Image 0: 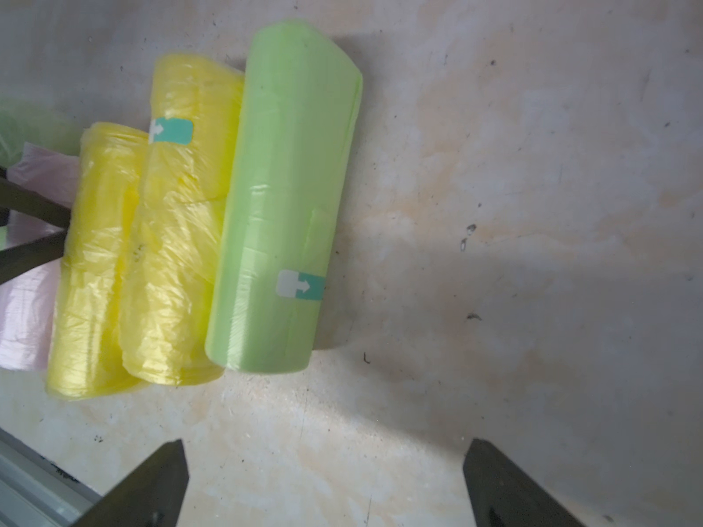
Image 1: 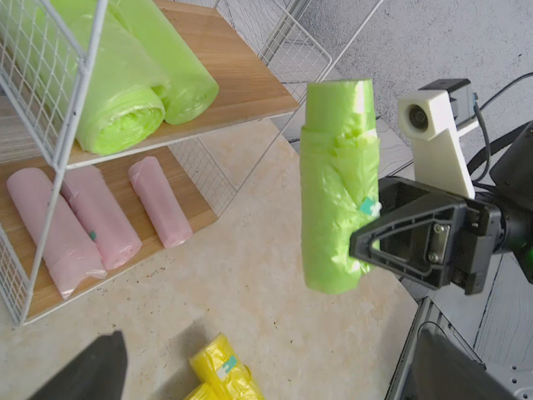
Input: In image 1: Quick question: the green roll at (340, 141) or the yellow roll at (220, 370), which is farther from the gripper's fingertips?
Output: the yellow roll
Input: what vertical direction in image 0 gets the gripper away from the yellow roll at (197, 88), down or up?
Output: down
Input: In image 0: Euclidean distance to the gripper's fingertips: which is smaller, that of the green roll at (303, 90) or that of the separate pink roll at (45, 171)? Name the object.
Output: the green roll
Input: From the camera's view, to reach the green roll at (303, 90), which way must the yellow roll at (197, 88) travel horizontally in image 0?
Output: right
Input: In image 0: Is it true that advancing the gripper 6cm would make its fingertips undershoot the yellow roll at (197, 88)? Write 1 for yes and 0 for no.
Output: 1
